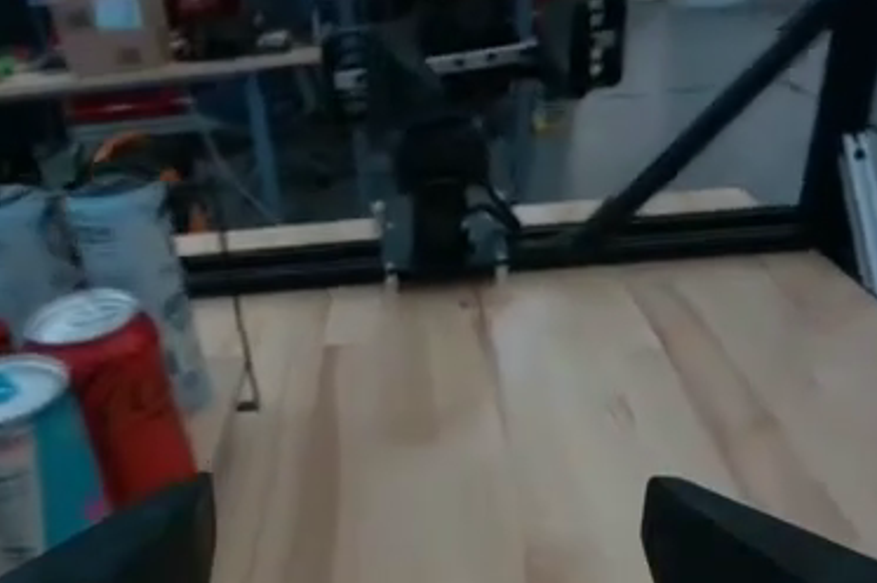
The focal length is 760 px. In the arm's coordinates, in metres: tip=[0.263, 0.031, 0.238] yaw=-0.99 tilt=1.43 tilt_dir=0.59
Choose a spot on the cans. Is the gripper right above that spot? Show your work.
Cans: at (106, 379)
Where the gripper would land: below the image
Offset right in the image ≈ -0.148 m
Offset up in the image ≈ 0.226 m
Image right, in the arm's axes = (cos(yaw), sin(yaw)) = (cos(-0.99), sin(-0.99)) = (0.549, -0.836)
Image up, in the arm's axes = (-sin(yaw), cos(yaw)) = (0.836, 0.549)
Move = offset right × image right + offset up × image up = -0.148 × (0.549, -0.836) + 0.226 × (0.836, 0.549) = (0.108, 0.248) m
Goal = tip + move = (0.263, 0.031) + (0.108, 0.248) = (0.371, 0.279) m
Length of the move = √(0.108² + 0.248²) = 0.270 m
Lined up (within 0.02 m)? 0.270 ≥ 0.02, so no
